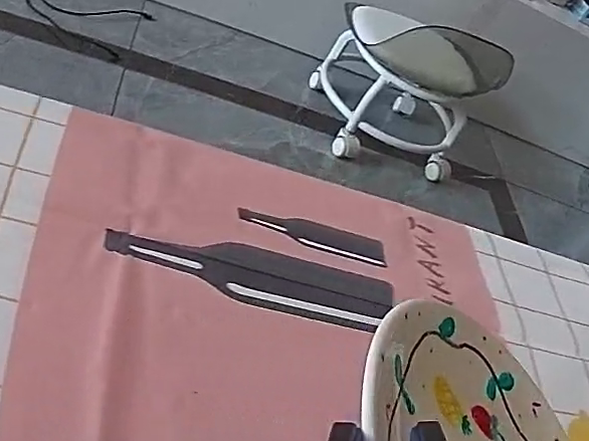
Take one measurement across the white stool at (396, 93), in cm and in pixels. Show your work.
Actual span ≈ 28.4 cm
Edges: (313, 71), (466, 112)
Span in pixels = √((466 − 313)² + (112 − 71)²) = 158 px
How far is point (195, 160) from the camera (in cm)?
44.8
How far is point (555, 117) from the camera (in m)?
1.648
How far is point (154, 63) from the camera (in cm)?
119.1
